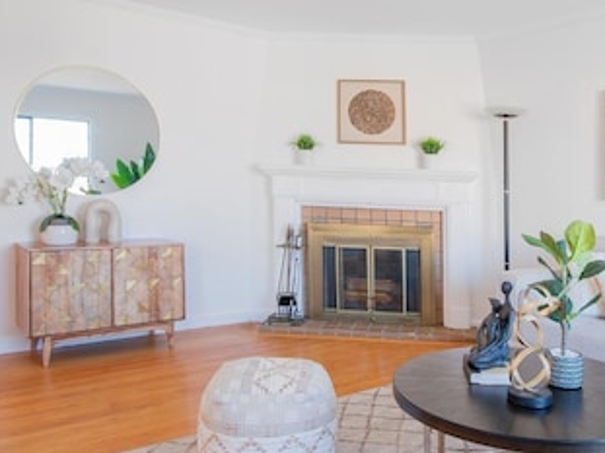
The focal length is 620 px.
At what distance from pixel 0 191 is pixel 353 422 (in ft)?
9.64

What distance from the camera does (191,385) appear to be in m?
3.95

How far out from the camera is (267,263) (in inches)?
217

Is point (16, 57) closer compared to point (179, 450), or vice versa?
point (179, 450)

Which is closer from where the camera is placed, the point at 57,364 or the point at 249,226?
the point at 57,364

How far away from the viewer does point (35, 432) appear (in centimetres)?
333

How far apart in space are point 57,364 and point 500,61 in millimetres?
3909

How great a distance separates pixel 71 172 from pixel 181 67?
120 cm

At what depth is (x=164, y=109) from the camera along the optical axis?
16.5 ft

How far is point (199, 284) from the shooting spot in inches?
209

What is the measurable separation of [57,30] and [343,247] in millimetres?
2707

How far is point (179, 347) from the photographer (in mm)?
4801

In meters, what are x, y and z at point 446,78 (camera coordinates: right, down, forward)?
(1.22, -1.25, 5.02)

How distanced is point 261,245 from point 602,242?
9.27 ft

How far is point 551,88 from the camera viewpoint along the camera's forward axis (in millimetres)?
4402

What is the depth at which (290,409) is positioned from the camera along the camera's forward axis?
8.29ft

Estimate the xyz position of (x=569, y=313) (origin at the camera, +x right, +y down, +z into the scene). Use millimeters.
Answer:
(977, 321, 2171)

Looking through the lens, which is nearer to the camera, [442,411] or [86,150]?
[442,411]

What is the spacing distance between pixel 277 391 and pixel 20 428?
1.55 meters

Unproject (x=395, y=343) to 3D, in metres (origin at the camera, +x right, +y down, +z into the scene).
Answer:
(0.73, 0.88, 4.74)

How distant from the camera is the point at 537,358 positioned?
7.74 feet

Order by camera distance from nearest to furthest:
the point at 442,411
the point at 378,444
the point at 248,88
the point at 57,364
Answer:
the point at 442,411 → the point at 378,444 → the point at 57,364 → the point at 248,88

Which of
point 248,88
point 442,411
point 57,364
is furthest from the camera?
point 248,88
